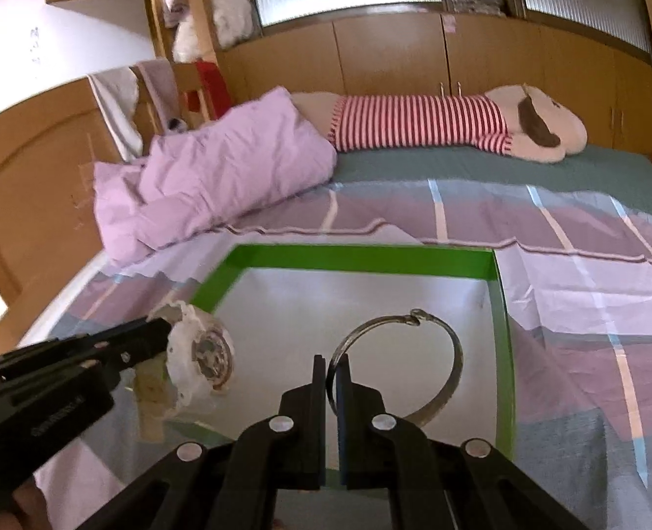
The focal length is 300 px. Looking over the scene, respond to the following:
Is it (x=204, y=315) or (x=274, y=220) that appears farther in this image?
(x=274, y=220)

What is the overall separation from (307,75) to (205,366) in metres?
1.125

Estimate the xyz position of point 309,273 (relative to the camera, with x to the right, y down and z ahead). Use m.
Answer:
(-0.018, 0.009, 0.324)

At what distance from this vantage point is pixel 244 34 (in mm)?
907

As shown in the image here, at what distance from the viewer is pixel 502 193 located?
0.476 m

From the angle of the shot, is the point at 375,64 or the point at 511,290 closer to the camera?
the point at 511,290

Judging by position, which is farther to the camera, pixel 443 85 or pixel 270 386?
pixel 443 85

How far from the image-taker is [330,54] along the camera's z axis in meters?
0.899

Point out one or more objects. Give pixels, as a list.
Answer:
- bangle (416,360)

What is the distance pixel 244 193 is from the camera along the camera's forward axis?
550 millimetres

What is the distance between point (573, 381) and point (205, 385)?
265 millimetres

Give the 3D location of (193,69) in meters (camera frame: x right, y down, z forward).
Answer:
(-0.463, -0.696, 0.824)

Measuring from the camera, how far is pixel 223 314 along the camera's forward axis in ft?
1.013

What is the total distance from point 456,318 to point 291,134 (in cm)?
49.9

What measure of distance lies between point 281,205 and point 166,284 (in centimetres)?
27.0

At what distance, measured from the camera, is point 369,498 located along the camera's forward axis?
0.525ft

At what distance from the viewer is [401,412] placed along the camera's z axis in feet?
0.686

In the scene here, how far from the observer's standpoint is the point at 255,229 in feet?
1.725
